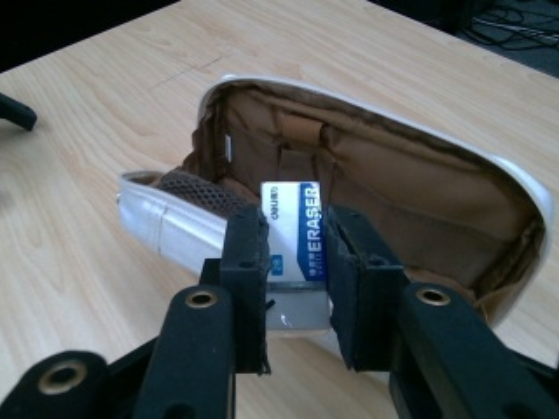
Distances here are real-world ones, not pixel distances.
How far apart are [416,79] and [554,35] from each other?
1873 mm

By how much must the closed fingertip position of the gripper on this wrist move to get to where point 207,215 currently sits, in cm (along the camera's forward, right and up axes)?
(6.8, -3.8, 0.4)

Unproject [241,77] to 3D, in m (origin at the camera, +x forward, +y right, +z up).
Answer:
(0.224, -0.023, 0.078)

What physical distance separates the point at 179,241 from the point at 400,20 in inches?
16.55

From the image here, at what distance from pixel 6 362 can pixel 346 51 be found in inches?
16.41

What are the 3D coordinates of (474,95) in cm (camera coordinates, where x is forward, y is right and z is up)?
(37.9, 19.0, 11.2)

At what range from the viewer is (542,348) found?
232 millimetres

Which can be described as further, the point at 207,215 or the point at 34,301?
the point at 34,301

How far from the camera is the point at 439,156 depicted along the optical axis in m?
0.197

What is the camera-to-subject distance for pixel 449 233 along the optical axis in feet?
0.711

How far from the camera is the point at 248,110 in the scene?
244mm

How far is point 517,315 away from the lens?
0.244 metres

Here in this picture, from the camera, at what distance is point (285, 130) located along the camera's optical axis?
23.1cm

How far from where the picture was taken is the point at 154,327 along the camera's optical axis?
9.45 inches

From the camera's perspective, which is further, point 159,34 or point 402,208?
point 159,34

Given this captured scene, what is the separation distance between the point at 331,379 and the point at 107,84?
361 mm

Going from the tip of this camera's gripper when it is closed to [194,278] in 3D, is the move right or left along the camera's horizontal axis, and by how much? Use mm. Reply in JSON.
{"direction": "left", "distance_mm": 62}

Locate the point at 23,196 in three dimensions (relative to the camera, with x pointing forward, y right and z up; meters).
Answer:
(0.307, -0.215, 0.011)

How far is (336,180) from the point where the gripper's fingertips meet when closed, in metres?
0.139

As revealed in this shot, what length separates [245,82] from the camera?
22.7 cm

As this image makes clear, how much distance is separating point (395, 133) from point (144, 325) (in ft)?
0.630

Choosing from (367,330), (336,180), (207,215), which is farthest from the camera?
(336,180)

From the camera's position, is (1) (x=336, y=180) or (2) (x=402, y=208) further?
(1) (x=336, y=180)

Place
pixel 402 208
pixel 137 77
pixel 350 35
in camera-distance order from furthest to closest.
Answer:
pixel 350 35
pixel 137 77
pixel 402 208

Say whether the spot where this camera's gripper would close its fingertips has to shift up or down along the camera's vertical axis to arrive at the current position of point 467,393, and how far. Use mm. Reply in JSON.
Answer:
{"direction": "down", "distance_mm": 17}

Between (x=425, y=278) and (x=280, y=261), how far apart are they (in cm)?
16.6

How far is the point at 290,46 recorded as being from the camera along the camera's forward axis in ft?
1.421
